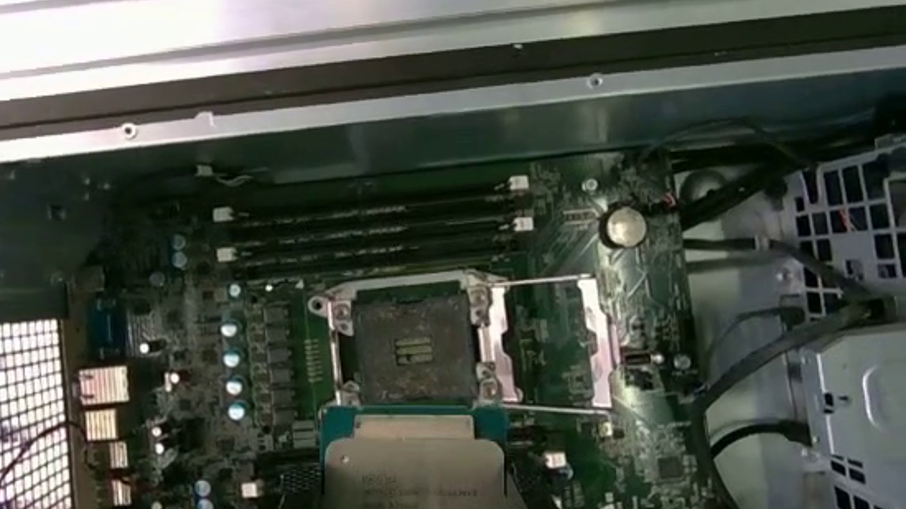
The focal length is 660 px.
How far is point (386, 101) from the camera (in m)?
0.190
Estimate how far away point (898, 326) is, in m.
0.252
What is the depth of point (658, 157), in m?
0.337
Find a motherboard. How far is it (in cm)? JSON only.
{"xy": [519, 287], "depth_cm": 33.4}
